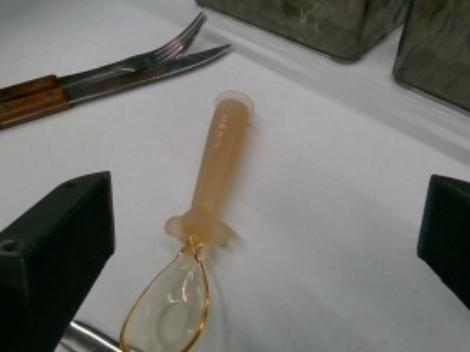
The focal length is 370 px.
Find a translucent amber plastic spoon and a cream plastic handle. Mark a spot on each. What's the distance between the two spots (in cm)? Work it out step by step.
Translucent amber plastic spoon: pixel (161, 328), depth ≈ 13.1 cm
Cream plastic handle: pixel (200, 222), depth ≈ 15.0 cm
Gap across the image ≈ 3.7 cm
Depth gap = 15.0 - 13.1 = 1.9 cm
Total distance = √(gap across the image² + depth gap²) = √(3.7² + 1.9²) = 4.2 cm
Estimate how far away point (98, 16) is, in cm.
30.6
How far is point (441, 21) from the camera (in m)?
0.167
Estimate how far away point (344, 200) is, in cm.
15.9
